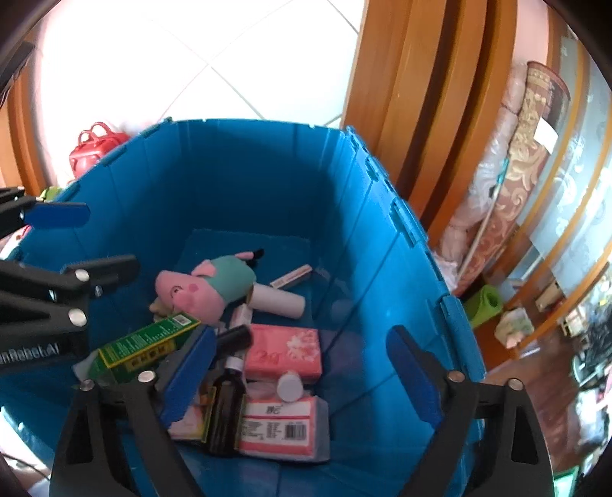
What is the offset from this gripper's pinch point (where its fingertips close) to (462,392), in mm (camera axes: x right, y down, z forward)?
(53, 8, -73)

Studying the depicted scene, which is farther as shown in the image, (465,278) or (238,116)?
(465,278)

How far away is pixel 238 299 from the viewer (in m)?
0.419

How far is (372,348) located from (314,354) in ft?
0.508

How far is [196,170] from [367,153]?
14.92 inches

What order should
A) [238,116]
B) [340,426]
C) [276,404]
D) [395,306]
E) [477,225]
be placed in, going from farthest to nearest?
[477,225] → [238,116] → [276,404] → [340,426] → [395,306]

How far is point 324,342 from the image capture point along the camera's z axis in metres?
0.352

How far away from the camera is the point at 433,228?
777 millimetres

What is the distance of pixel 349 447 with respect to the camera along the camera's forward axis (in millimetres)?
193

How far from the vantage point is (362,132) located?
592 mm

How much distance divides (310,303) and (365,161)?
0.290m

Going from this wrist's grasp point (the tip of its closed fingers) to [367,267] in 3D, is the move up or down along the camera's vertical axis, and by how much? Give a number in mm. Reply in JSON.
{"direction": "up", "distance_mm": 28}

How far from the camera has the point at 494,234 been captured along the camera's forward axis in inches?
27.79

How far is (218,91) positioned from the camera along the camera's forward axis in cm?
57.2

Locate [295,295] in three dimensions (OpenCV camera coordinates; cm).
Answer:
(-1.1, 6.4, 42.9)

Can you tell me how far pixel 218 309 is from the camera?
36.9 cm

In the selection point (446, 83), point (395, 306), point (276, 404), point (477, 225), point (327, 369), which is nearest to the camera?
point (395, 306)

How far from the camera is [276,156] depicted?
0.465m

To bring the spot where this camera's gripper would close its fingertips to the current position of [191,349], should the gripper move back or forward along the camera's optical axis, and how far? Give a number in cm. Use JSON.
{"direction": "back", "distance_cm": 4.4}

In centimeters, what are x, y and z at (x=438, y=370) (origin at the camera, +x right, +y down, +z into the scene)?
(5.1, 4.1, 7.1)

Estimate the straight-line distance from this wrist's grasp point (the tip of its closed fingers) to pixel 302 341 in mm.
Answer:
247

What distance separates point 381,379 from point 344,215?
249 mm

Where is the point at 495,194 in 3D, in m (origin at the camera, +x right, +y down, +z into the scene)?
(0.702, -0.239, 0.614)

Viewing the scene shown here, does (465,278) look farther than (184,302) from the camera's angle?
Yes

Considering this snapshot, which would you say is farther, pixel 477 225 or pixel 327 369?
pixel 477 225

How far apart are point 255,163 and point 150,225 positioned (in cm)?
25.4

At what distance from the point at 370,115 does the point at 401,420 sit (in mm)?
684
